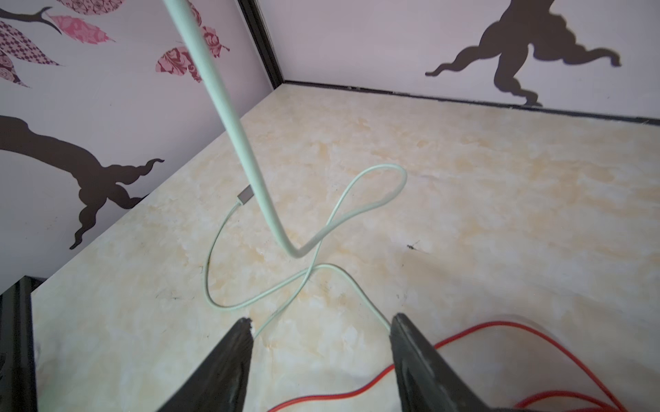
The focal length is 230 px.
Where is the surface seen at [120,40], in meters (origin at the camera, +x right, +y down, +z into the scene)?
(-0.402, -0.293, 0.466)

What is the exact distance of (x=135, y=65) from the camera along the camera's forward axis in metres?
0.494

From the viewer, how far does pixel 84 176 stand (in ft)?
1.605

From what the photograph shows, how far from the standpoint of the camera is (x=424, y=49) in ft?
1.456

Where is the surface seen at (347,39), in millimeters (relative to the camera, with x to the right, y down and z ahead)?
(62, -332, 527)

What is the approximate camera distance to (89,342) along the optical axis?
0.327 metres

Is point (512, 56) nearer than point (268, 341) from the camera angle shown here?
No

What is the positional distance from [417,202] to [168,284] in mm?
383

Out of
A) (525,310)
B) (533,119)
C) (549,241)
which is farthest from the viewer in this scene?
(533,119)

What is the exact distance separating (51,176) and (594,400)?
31.56 inches

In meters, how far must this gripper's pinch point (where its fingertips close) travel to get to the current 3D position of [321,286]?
0.196

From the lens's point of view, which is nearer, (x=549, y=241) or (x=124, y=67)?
(x=549, y=241)

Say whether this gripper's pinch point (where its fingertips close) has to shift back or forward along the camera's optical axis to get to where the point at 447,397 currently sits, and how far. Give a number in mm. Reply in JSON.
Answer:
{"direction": "back", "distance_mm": 38}

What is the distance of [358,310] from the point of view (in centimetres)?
25.5

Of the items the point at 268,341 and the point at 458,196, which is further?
the point at 458,196

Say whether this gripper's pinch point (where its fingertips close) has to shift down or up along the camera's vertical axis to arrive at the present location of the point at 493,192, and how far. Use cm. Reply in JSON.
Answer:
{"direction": "up", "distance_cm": 5.4}

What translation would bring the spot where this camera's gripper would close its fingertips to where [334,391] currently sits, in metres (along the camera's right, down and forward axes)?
(0.014, 0.123, 0.123)

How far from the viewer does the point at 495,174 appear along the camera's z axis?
310 mm

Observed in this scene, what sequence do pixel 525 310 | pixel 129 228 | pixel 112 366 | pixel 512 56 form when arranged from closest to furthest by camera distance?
pixel 525 310 < pixel 112 366 < pixel 512 56 < pixel 129 228

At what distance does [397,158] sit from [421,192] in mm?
76

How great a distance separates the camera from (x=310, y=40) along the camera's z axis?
23.08 inches

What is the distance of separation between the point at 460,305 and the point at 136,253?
50.3 centimetres

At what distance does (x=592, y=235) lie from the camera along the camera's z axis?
0.237 m

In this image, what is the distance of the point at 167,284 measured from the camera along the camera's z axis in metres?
0.352

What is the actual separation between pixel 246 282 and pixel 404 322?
275 mm

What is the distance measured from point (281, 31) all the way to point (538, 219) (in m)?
0.671

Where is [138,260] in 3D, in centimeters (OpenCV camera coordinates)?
(-31.4, 10.6, 40.1)
